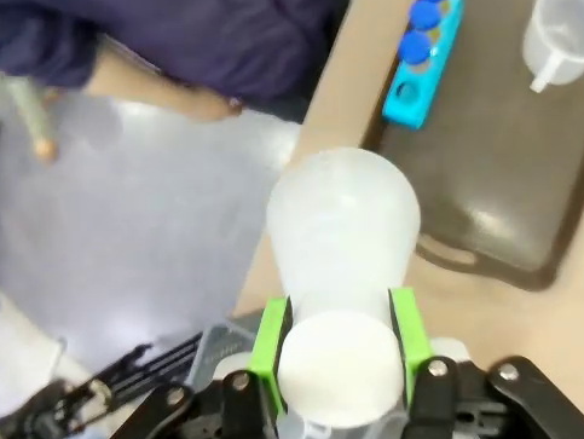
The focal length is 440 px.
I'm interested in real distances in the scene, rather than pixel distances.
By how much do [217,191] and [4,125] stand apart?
1539 millimetres

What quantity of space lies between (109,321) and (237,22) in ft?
5.663

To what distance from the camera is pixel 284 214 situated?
19.2 cm

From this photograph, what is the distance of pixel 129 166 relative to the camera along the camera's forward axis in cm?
180.4

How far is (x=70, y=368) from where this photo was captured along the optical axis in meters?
2.006

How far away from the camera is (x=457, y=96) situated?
50.9cm

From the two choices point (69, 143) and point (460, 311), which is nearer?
point (460, 311)

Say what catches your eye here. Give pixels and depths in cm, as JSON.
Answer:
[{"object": "flask", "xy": [343, 223], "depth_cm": 17.2}]

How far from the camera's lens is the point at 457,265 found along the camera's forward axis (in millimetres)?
490

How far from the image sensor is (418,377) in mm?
99

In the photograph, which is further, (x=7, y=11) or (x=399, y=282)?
(x=7, y=11)

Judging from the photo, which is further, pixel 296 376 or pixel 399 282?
pixel 399 282

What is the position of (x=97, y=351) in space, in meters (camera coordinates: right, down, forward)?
(-0.944, 0.645, 1.928)

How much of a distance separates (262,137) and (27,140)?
1418mm

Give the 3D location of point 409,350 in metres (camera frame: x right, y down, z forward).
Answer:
(0.031, 0.035, 0.110)

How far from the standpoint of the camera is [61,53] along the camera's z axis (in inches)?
18.17

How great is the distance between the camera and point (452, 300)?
1.728 feet

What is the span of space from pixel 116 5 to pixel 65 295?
1.930 metres
